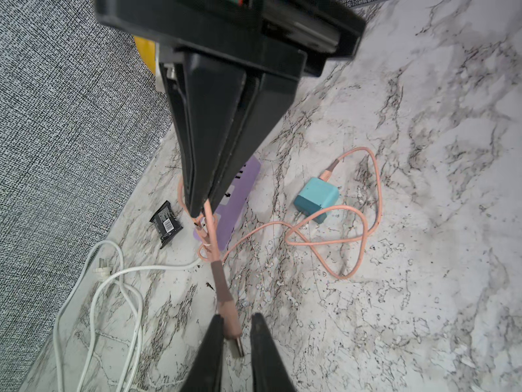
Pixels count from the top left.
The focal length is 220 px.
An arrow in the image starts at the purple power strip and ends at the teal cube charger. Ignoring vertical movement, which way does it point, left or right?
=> right
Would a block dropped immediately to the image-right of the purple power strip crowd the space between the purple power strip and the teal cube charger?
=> yes
